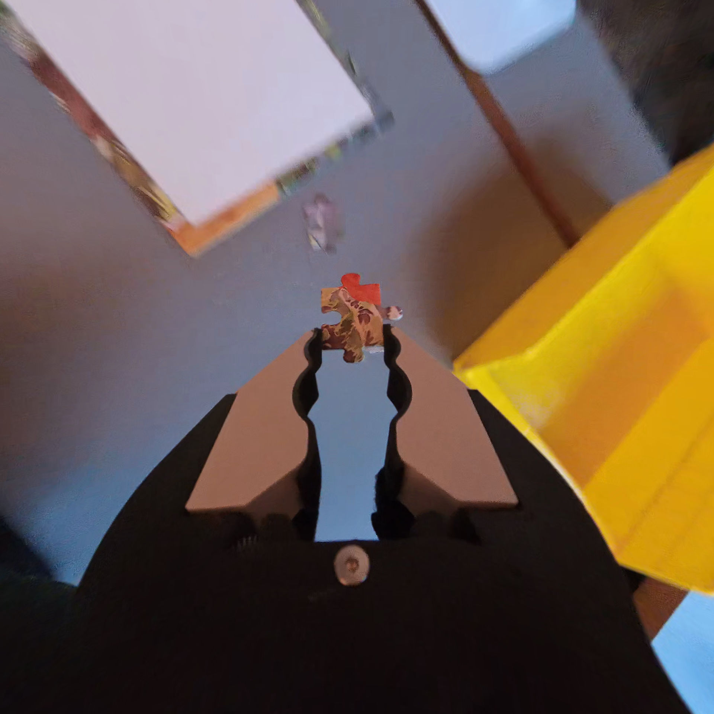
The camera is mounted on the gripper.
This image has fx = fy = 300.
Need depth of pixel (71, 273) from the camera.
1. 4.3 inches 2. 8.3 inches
2. 8.3 inches
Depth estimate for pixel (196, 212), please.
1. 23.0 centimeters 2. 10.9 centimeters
1. 23.0 centimeters
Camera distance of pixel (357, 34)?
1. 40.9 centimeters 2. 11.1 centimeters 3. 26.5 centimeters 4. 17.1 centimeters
3. 26.5 centimeters
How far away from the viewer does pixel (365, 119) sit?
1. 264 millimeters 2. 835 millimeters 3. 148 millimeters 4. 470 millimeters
1. 264 millimeters
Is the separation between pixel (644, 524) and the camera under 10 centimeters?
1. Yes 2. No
2. No
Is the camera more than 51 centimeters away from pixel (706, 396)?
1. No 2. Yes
1. No
